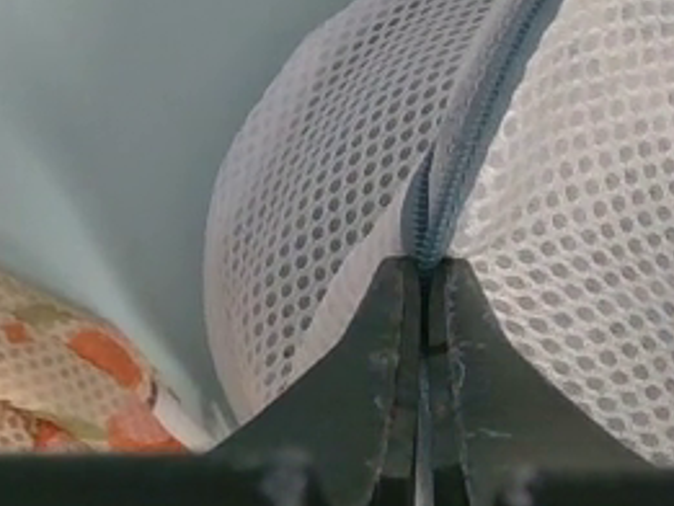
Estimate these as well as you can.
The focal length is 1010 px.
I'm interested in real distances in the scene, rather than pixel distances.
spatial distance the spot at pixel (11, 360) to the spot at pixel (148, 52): 7.8 cm.
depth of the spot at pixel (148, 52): 24.1 cm.
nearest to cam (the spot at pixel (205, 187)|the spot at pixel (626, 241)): The spot at pixel (626, 241).
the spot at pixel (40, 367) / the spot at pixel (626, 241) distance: 12.2 cm.
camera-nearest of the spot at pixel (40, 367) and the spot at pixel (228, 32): The spot at pixel (40, 367).
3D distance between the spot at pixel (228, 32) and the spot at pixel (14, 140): 5.8 cm.
